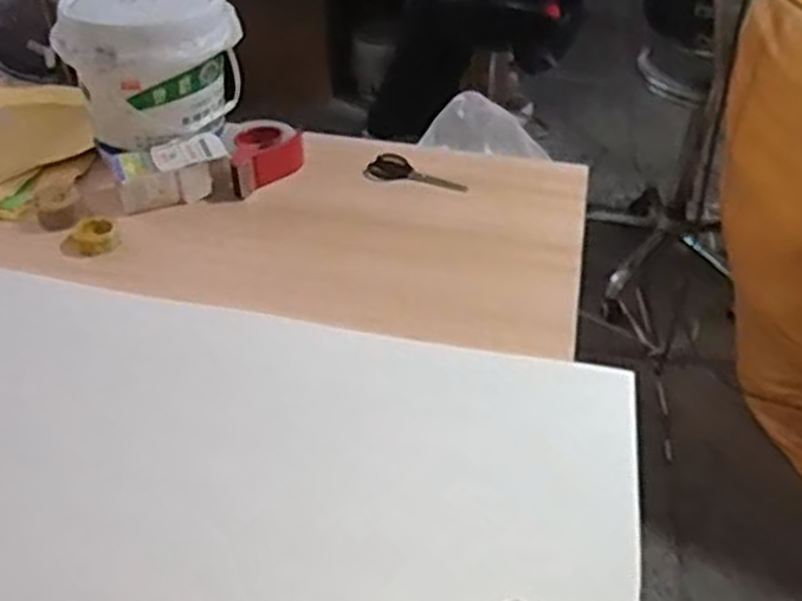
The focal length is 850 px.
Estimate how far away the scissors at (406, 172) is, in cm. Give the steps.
Edge pixels: (363, 173), (467, 188)
Real size across the line of sight ≈ 17.0 cm
Size in pixels = √((467 − 363)² + (188 − 173)²) = 105 px
Depth = focal length × real size / size in pixels = 850 × 17.0 / 105 = 137.6 cm
